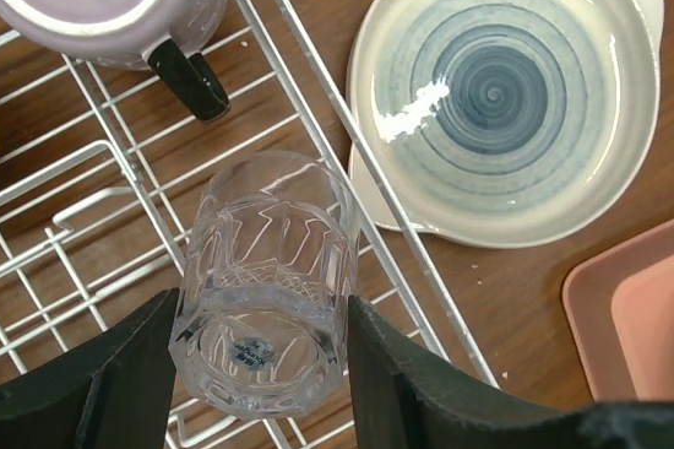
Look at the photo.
Input: Is the part of the white bowl seen at 504,77 lost if only the left half of the frame is kept?
Output: Yes.
Input: Taking the top-left corner as the origin, which would have the minimum y pixel coordinate, the black handle seen at 190,77 or the cup seen at 259,341?
Output: The black handle.
